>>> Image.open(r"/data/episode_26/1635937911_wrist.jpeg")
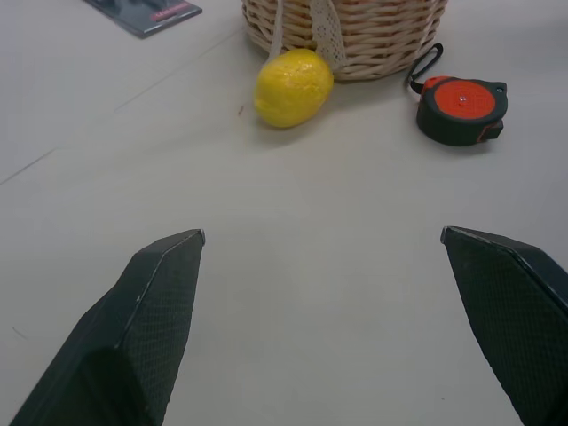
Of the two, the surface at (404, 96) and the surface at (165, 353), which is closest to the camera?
the surface at (165, 353)
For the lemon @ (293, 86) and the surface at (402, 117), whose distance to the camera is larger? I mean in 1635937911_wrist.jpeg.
the surface at (402, 117)
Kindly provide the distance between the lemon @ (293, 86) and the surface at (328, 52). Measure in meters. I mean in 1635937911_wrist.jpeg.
0.059 metres
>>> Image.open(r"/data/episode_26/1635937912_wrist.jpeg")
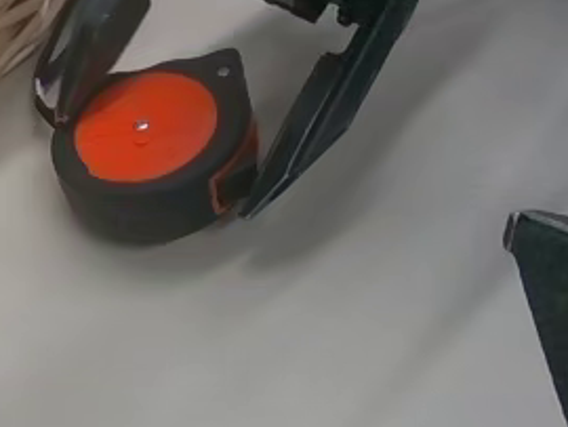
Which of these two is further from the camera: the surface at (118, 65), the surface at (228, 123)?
the surface at (118, 65)
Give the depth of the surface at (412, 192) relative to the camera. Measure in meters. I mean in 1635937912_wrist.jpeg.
0.280 metres
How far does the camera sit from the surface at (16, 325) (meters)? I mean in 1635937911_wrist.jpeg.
0.194 metres
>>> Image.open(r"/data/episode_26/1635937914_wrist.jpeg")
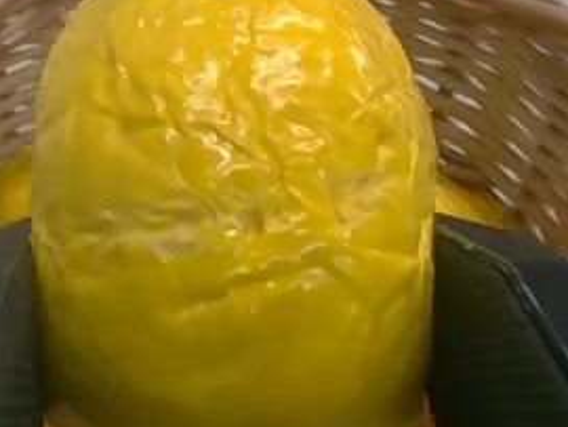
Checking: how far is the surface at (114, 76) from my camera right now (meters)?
0.085 metres
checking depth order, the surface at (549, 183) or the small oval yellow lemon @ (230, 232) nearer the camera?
the small oval yellow lemon @ (230, 232)
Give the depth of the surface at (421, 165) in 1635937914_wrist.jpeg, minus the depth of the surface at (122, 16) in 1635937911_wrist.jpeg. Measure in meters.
-0.334 metres
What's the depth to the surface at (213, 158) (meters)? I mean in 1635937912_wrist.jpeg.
0.244 metres
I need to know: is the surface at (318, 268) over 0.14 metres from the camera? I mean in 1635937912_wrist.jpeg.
yes
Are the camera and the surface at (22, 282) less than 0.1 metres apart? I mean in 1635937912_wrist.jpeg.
no
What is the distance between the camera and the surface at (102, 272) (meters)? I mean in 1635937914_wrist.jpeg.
0.079 metres
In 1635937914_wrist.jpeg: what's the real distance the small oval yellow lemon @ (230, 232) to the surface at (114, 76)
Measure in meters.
0.021 metres
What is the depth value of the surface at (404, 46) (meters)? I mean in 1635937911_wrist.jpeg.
0.294 metres
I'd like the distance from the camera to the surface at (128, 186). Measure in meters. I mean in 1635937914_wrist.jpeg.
0.080 metres
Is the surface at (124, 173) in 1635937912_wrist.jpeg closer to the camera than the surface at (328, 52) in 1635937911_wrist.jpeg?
yes
